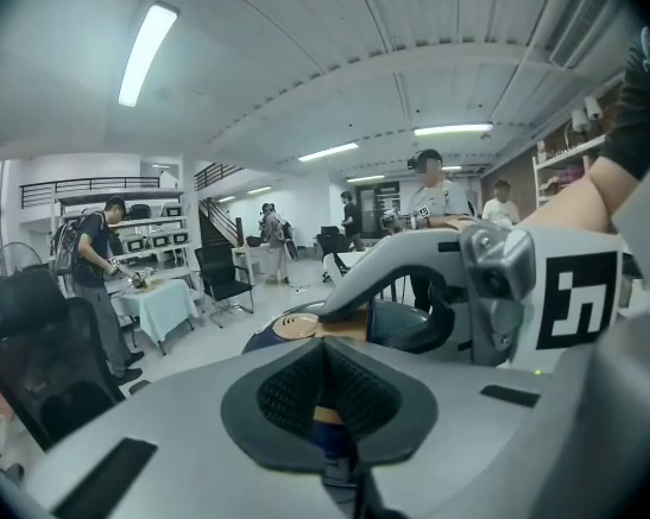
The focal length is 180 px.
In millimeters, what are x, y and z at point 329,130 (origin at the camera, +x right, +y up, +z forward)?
(96, 2355, 2818)

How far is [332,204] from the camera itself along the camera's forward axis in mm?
4721

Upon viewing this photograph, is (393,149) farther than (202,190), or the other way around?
(202,190)

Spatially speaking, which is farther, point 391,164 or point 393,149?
point 391,164

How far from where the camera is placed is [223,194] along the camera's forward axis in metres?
5.070

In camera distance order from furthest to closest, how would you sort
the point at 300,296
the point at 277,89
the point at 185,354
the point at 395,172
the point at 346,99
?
1. the point at 395,172
2. the point at 300,296
3. the point at 346,99
4. the point at 277,89
5. the point at 185,354

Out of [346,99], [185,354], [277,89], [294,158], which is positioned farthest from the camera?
[294,158]

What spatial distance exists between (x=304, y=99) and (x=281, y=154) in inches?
89.52

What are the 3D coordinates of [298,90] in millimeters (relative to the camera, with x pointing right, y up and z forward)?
(-308, 2044, 1655)

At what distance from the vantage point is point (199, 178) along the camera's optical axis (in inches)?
208.32

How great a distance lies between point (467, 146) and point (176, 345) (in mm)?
6288

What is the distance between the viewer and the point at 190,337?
5.558ft

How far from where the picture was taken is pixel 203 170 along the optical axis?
509.0cm

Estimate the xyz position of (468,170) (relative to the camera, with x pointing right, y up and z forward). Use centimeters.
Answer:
(444.6, 270.0, 430.8)

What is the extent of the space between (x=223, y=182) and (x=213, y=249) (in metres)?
3.782

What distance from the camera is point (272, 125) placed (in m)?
2.458

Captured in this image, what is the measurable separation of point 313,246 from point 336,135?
297.3 cm

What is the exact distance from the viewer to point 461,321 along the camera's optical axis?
103 mm

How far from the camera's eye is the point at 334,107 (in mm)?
2145

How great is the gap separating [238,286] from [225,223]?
166.72 inches

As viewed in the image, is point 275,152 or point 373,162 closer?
point 275,152

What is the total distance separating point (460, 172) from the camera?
4.441 m

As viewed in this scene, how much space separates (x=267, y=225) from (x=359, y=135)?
2.534 metres
